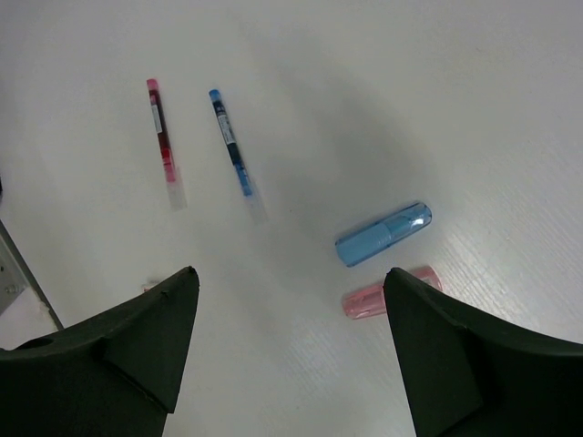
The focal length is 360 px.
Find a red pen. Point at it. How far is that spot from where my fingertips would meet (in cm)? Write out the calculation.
Where the fingertips would meet: pixel (291, 275), depth ~ 14.9 cm
Red pen: pixel (170, 170), depth ~ 37.2 cm
Forward = object depth - fingertip depth = 37.2 - 14.9 = 22.3 cm
Right of the fingertips ~ -13.0 cm
Down from the fingertips ~ -7.6 cm
Straight-line distance = sqrt(forward**2 + right**2 + down**2) = sqrt(22.3**2 + (-13.0)**2 + (-7.6)**2) = 26.9 cm
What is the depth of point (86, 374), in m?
0.068
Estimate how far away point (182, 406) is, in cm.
38.1
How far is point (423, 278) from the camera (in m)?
0.296
